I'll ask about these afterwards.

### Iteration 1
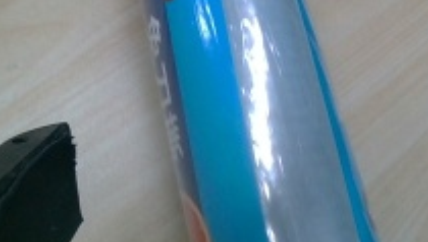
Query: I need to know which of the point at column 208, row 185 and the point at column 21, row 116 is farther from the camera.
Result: The point at column 21, row 116
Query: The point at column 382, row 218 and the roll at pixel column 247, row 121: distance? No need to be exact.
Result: ~0.10 m
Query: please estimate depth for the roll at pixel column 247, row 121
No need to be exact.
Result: ~0.13 m

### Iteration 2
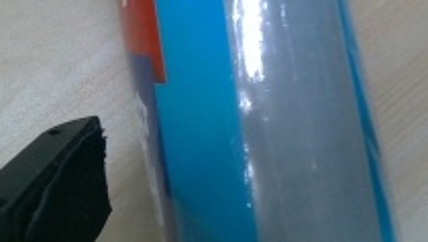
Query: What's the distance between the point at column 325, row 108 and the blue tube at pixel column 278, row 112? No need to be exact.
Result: ~0.01 m
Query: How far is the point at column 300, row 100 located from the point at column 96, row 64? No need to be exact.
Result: ~0.08 m
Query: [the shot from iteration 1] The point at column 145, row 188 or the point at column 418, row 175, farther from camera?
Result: The point at column 418, row 175

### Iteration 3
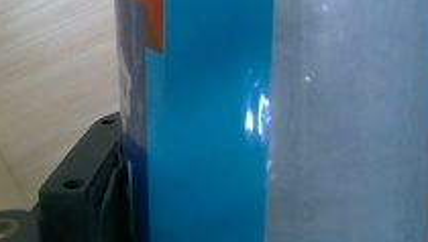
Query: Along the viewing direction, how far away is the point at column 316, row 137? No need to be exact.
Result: ~0.06 m
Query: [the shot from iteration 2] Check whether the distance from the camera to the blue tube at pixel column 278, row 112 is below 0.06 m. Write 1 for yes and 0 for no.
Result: 0
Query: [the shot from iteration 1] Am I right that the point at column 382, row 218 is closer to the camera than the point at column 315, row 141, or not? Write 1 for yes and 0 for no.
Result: 0
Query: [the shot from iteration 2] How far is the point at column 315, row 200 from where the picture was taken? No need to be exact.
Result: ~0.09 m
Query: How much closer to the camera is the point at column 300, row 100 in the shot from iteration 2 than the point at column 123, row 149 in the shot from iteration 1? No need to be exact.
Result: 0.09 m
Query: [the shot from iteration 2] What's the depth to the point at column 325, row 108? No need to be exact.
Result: ~0.09 m
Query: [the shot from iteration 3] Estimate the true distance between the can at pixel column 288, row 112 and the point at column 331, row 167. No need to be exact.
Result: ~0.01 m
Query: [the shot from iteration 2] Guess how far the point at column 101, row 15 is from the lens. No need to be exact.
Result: ~0.14 m
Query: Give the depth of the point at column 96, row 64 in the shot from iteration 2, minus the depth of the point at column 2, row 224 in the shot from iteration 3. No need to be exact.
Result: 0.07 m
